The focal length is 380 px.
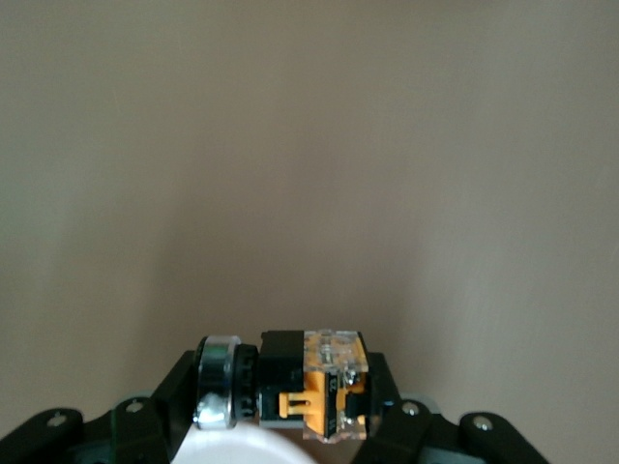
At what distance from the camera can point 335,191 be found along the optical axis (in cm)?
28.1

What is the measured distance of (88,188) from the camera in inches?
13.15

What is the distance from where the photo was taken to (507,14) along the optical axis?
276 millimetres

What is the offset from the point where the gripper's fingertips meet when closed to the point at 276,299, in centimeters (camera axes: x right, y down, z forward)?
(-1.6, -1.1, 11.3)

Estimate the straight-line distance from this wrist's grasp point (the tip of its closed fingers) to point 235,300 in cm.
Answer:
12.9

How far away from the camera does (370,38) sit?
29.8cm

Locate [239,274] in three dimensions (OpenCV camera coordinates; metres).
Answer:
(-0.055, 0.031, 0.287)

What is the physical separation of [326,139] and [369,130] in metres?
0.034

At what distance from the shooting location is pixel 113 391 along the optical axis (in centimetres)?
29.3

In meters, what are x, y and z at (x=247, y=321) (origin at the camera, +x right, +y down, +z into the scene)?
(-0.048, 0.065, 0.279)

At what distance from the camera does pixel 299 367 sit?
0.133 meters

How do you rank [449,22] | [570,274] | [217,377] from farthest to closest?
[449,22], [570,274], [217,377]

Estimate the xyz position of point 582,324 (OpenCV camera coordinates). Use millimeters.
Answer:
(168, 56, 230)

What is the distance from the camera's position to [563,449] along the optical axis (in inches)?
8.68

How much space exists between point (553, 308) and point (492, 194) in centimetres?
8.2

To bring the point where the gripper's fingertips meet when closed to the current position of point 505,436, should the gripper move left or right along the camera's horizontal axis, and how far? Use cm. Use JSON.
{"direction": "right", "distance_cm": 6.2}

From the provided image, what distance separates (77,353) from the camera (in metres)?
0.306

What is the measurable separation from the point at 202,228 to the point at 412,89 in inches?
7.71

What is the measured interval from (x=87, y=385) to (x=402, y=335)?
0.253 meters

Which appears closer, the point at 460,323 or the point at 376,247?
the point at 460,323

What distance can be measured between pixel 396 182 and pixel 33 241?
32.5 cm

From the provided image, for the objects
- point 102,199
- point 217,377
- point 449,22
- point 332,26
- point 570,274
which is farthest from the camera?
point 102,199

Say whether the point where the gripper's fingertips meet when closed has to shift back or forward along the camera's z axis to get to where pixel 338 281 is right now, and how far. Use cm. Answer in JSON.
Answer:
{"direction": "forward", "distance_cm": 10.5}

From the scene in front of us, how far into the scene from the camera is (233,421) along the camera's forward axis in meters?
0.136

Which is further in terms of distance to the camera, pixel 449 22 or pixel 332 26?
pixel 332 26

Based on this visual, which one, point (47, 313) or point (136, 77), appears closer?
point (47, 313)

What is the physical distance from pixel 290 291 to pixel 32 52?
370 mm
